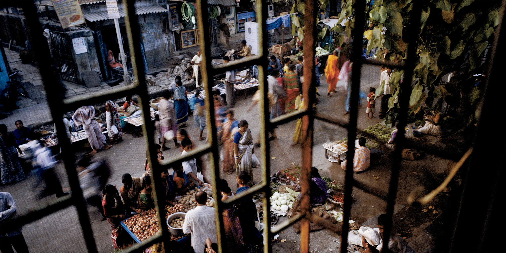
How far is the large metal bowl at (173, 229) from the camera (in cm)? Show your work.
Opposite edges: (177, 212), (177, 235)
Physical span ≈ 35.0 cm
Span in pixels = 235 − 212 = 23 px
Focal length ≈ 340 px
Depth = focal length × physical span / span in pixels = 340 × 35.0 / 23 = 517.4 cm
